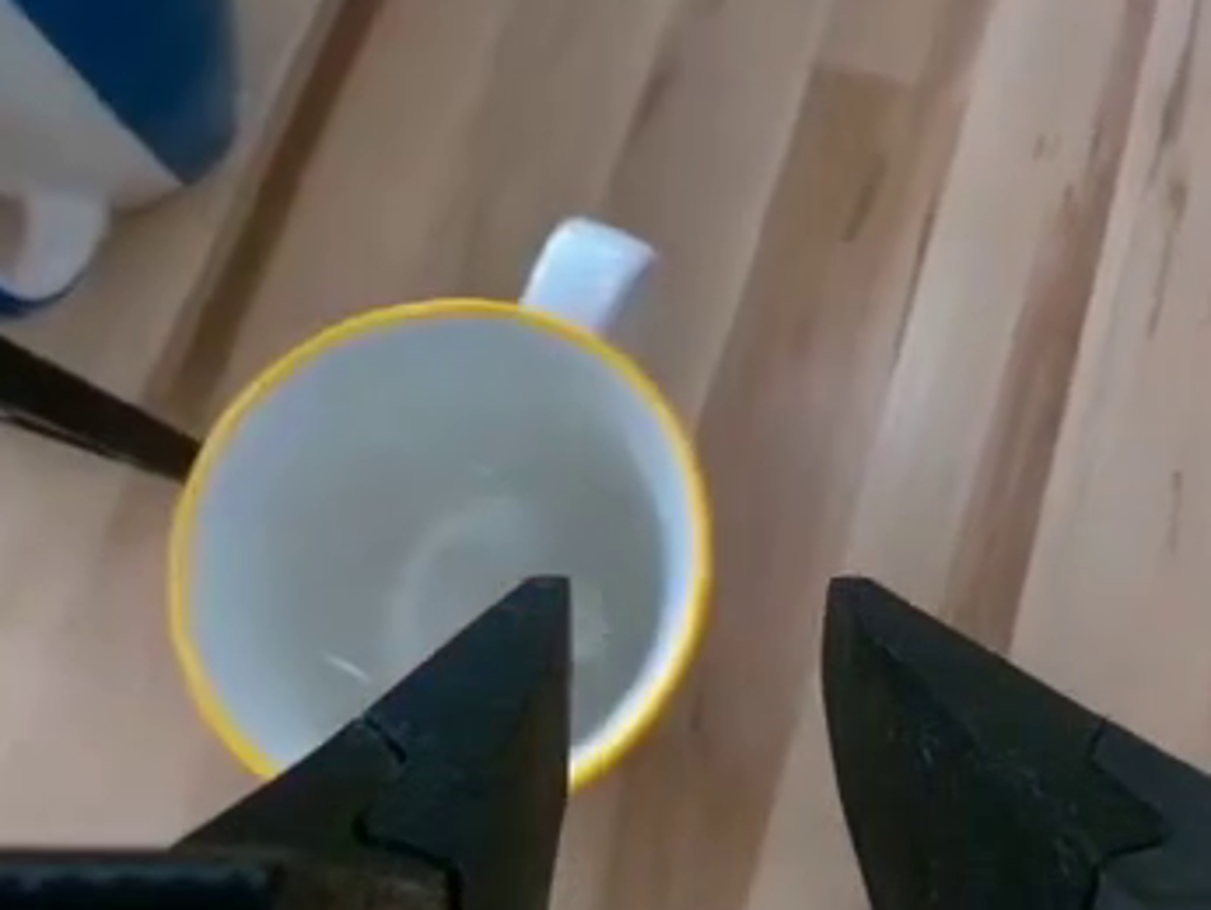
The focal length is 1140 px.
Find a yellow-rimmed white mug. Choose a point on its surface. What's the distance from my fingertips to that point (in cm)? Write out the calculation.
Where the fingertips would meet: pixel (716, 631), depth ≈ 11.0 cm
Yellow-rimmed white mug: pixel (435, 537), depth ≈ 28.1 cm
Ahead = object depth - fingertip depth = 28.1 - 11.0 = 17.1 cm
Right of the fingertips ≈ -5.3 cm
Down from the fingertips ≈ 0.7 cm
Distance = sqrt(ahead^2 + right^2 + down^2) = sqrt(17.1^2 + (-5.3)^2 + 0.7^2) = 17.9 cm
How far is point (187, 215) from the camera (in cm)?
26.2
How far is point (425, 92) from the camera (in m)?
0.320
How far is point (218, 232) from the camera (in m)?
0.262
